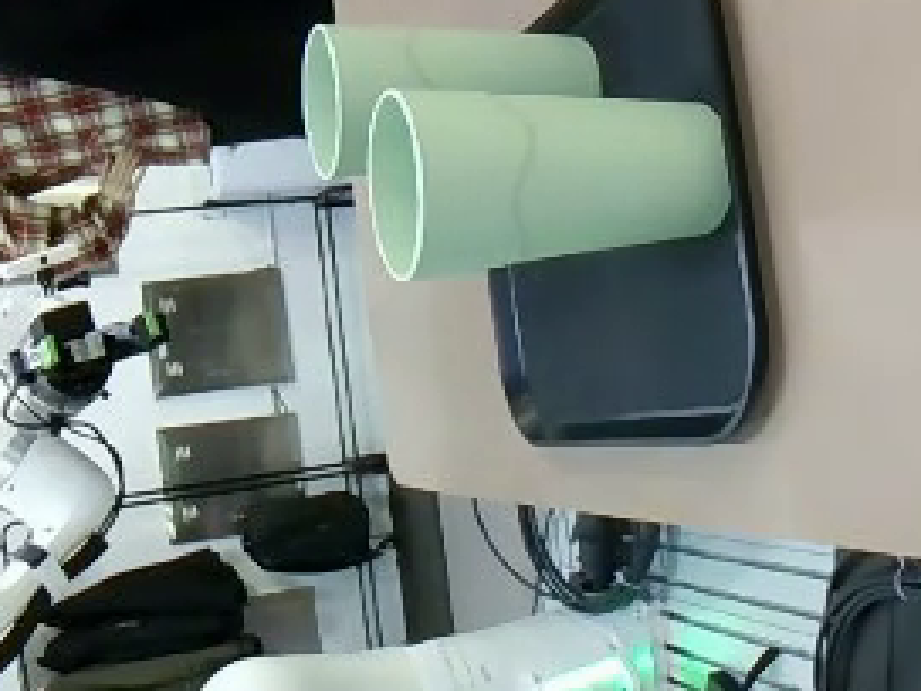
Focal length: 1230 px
Quick question, how long is the cup @ (482,184)? Roughly is fine.
171mm
Would you mind estimating how wide the cup @ (482,184) is? Roughly is fine.
72mm
